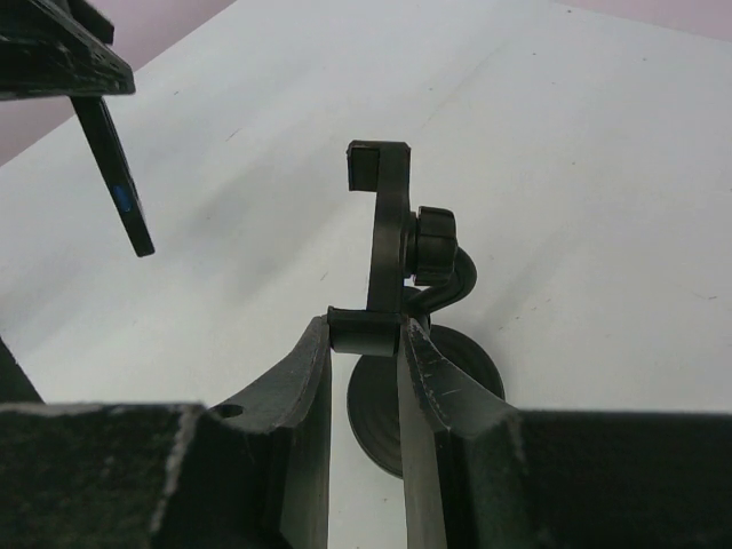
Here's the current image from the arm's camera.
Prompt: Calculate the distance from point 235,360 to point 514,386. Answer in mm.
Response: Straight line: 225 mm.

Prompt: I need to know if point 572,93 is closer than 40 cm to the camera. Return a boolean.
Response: False

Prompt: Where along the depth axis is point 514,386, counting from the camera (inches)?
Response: I'd estimate 12.9 in.

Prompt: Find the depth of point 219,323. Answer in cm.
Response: That's 40.0 cm.

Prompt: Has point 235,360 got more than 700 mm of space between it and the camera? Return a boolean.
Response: False

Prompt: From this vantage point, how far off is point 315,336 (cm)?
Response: 12.3 cm from the camera.

